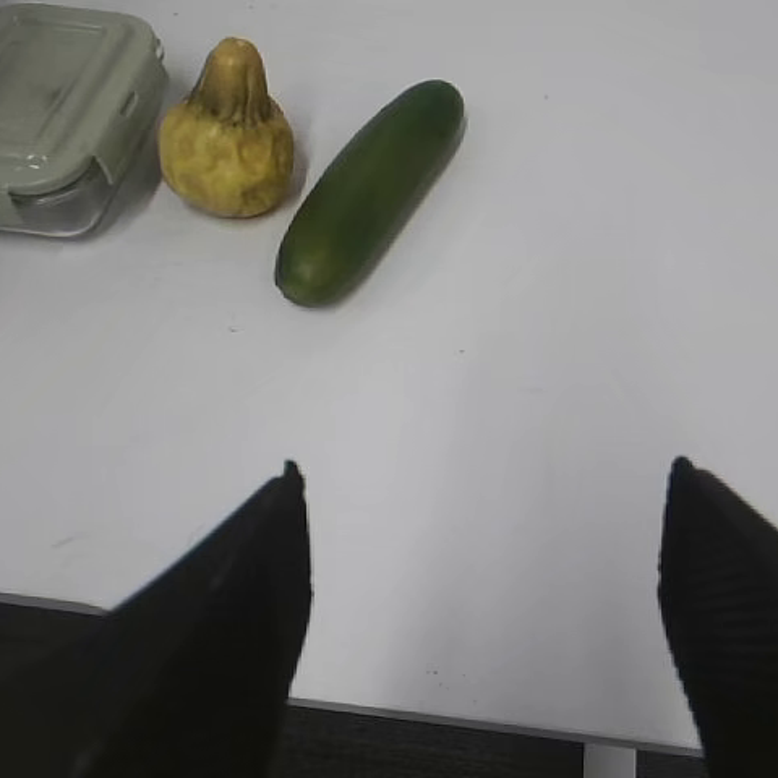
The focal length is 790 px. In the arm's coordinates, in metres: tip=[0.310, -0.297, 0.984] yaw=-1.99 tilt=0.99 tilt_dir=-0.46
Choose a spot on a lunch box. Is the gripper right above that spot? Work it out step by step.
Lunch box: at (54, 115)
Spot straight below the gripper: (439, 732)
Offset right in the image ≈ -0.195 m
Offset up in the image ≈ 0.273 m
Image right, in the arm's axes = (cos(yaw), sin(yaw)) = (cos(-1.99), sin(-1.99)) = (-0.407, -0.913)
Image up, in the arm's axes = (-sin(yaw), cos(yaw)) = (0.913, -0.407)
Move = offset right × image right + offset up × image up = -0.195 × (-0.407, -0.913) + 0.273 × (0.913, -0.407) = (0.329, 0.067) m
Target = tip + move = (0.310, -0.297) + (0.329, 0.067) = (0.639, -0.230) m
Length of the move = √(0.329² + 0.067²) = 0.336 m
Lined up (within 0.02 m)? 0.336 ≥ 0.02, so no
